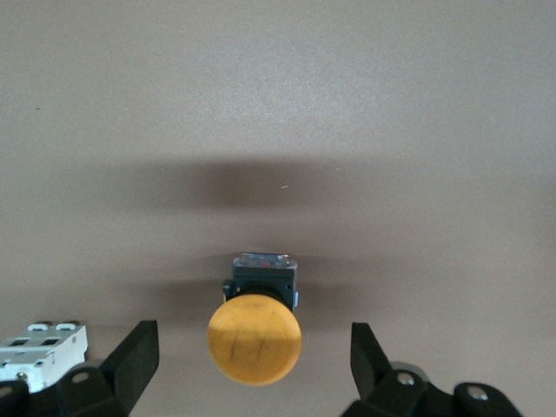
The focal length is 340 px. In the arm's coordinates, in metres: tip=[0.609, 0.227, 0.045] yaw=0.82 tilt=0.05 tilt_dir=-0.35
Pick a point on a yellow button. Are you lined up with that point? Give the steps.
Yellow button: at (254, 330)
Spot straight below the gripper: (258, 332)
Gap right in the image: about 0.001 m
Gap up in the image: about 0.017 m
Image right, in the arm's axes = (cos(yaw), sin(yaw)) = (cos(0.82), sin(0.82)) = (0.682, 0.731)
Image up, in the arm's axes = (-sin(yaw), cos(yaw)) = (-0.731, 0.682)
Move = gap right * image right + gap up * image up = 0.001 * (0.682, 0.731) + 0.017 * (-0.731, 0.682) = (-0.012, 0.012) m
Goal = tip + move = (0.609, 0.227) + (-0.012, 0.012) = (0.597, 0.239) m
Distance to move = sqrt((-0.012)^2 + 0.012^2) = 0.017 m
Lined up (within 0.02 m)? 0.017 < 0.02, so yes
